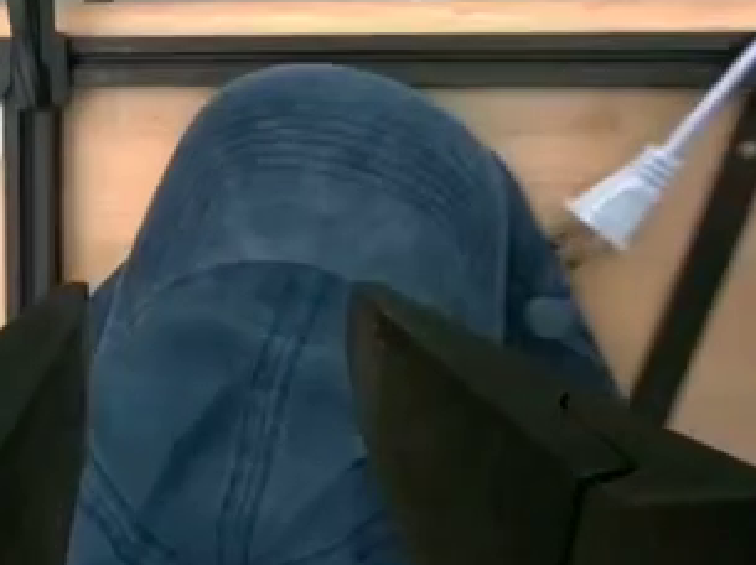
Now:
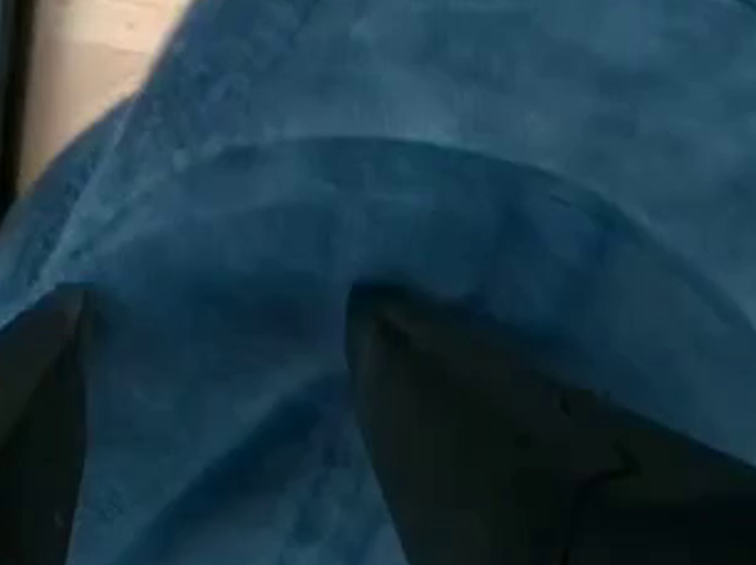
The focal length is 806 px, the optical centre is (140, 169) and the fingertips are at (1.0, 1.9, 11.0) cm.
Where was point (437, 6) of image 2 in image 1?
[253, 204]
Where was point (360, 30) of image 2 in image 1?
[224, 218]
